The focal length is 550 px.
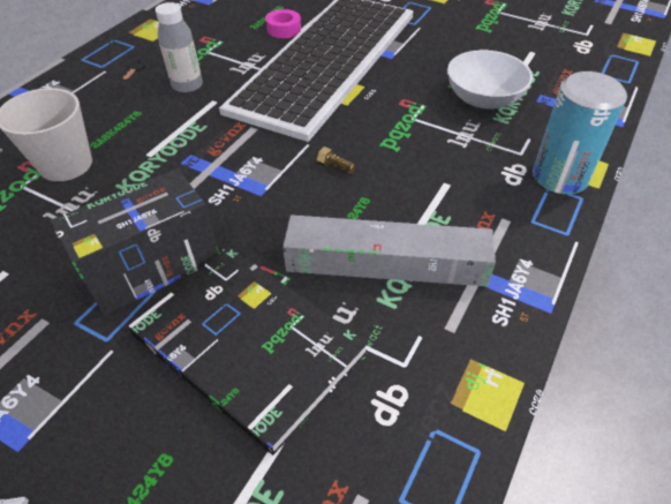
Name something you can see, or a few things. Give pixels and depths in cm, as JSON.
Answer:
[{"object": "bowl", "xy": [489, 79], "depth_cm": 77.6}, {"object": "box", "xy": [138, 239], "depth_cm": 49.8}, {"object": "bottle", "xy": [178, 49], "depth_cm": 73.1}]

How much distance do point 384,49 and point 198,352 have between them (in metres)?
0.561

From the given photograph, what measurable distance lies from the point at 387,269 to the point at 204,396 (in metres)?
0.207

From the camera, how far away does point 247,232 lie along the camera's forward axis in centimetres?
60.1

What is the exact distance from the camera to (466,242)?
0.532 m

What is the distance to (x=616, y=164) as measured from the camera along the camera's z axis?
26.14 inches

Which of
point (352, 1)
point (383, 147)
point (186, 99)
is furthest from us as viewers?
point (352, 1)

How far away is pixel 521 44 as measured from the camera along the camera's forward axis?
2.796 feet

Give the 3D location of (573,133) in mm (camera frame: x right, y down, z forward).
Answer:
(248, -124, 567)

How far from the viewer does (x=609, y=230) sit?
1.672 meters

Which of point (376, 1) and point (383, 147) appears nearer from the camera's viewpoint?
point (383, 147)

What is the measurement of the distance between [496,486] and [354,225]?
0.270 m

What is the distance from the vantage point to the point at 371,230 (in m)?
0.546

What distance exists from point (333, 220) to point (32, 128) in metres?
0.380

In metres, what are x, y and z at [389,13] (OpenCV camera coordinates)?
(0.086, -0.378, 0.885)

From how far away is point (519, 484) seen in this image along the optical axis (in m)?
1.176

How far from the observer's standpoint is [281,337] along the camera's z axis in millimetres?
492
